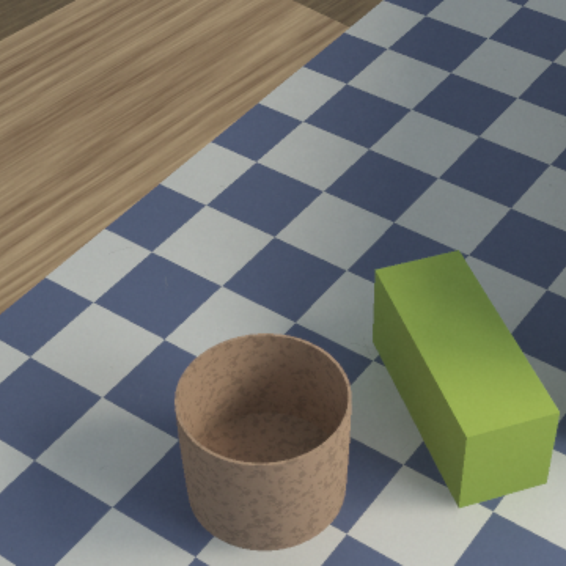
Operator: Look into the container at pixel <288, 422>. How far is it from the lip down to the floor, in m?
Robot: 0.039m
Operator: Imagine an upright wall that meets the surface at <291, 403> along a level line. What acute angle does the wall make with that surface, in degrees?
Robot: 2°
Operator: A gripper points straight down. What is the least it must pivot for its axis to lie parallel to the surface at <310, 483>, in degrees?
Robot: 1°
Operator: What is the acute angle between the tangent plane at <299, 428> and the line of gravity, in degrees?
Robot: 89°
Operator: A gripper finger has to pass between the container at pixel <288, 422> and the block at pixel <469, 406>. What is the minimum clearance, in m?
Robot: 0.031m
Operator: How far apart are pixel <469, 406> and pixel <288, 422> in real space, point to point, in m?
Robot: 0.070m
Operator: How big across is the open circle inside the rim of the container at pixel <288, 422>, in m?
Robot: 0.055m
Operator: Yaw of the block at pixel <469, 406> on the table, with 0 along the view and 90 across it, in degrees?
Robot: 17°
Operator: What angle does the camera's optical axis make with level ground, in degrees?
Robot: 43°
